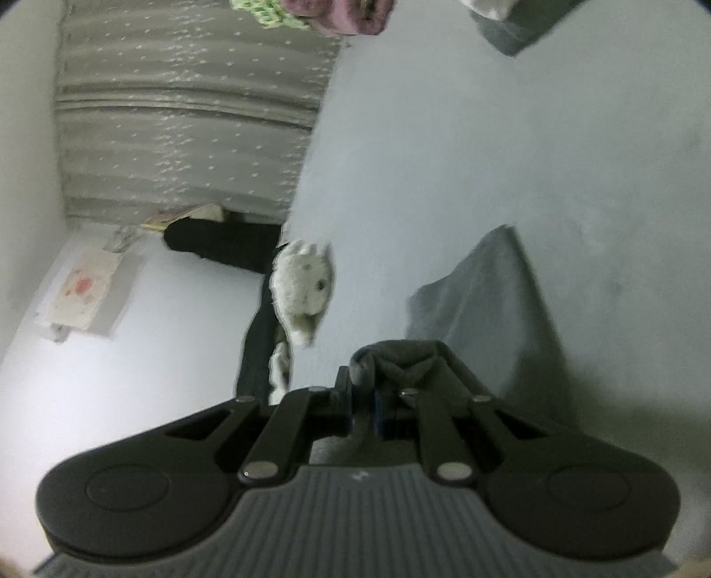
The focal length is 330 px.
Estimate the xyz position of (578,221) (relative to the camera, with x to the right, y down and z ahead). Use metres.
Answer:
(0.119, -0.039, 0.145)

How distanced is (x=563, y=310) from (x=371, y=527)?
0.512ft

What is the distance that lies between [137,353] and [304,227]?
1.61m

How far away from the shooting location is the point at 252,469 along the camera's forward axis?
0.179 ft

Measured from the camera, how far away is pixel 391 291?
367 mm

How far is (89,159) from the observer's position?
178.4 cm

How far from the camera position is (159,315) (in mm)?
2027

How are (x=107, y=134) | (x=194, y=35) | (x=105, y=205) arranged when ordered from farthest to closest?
(x=105, y=205) > (x=107, y=134) > (x=194, y=35)

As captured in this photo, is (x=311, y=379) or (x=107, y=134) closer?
(x=311, y=379)

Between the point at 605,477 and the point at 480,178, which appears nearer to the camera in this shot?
the point at 605,477

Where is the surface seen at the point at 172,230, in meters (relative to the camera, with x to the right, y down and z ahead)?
(-1.452, -0.496, 2.262)

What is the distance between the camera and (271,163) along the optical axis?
222.3 cm

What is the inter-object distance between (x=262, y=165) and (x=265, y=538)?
2.48 meters

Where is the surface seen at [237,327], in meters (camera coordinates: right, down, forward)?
(-0.844, 0.238, 2.194)

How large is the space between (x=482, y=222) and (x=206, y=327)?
2.22 metres

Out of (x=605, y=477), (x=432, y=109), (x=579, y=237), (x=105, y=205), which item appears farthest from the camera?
(x=105, y=205)

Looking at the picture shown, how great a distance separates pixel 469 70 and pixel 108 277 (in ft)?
8.27

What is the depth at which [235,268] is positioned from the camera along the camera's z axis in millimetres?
2499

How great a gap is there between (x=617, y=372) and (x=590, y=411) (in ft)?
0.08

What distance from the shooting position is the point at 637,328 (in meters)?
0.11

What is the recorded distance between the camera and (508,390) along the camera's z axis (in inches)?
5.98

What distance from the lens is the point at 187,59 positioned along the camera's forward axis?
1538mm

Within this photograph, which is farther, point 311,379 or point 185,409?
point 185,409
